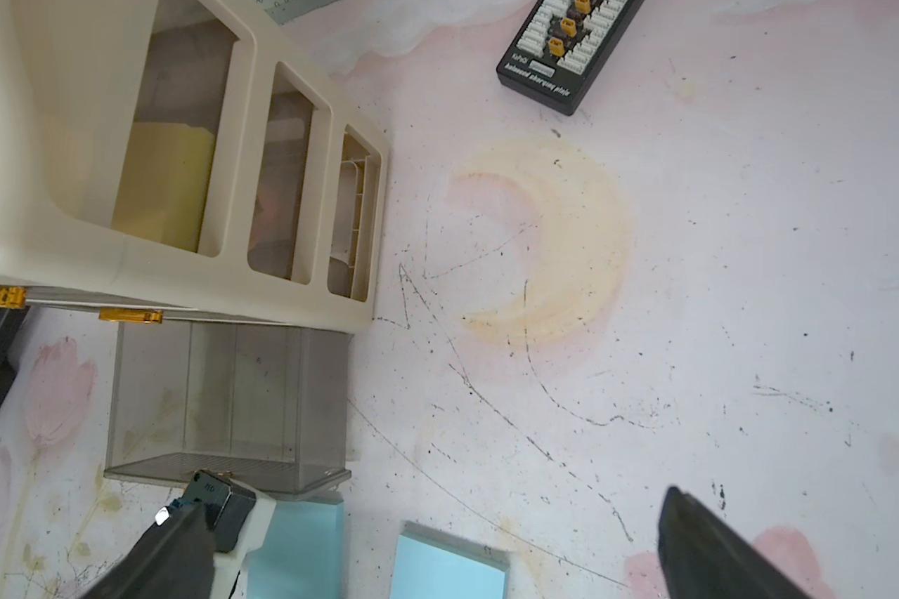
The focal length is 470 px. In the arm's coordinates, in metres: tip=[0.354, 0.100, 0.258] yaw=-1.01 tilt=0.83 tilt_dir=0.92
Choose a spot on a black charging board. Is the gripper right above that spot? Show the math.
Black charging board: at (587, 7)
Spot straight below the gripper: (564, 451)
Error right in the image ≈ 0.042 m
Error up in the image ≈ 0.292 m
Image right, in the arm's axes = (cos(yaw), sin(yaw)) = (cos(-1.01), sin(-1.01)) = (0.532, -0.847)
Image up, in the arm's axes = (-sin(yaw), cos(yaw)) = (0.847, 0.532)
Move = error right × image right + error up × image up = 0.042 × (0.532, -0.847) + 0.292 × (0.847, 0.532) = (0.270, 0.120) m
Target = tip + move = (0.354, 0.100) + (0.270, 0.120) = (0.624, 0.220) m
Distance to move = √(0.270² + 0.120²) = 0.295 m
Lined up (within 0.02 m)? 0.295 ≥ 0.02, so no
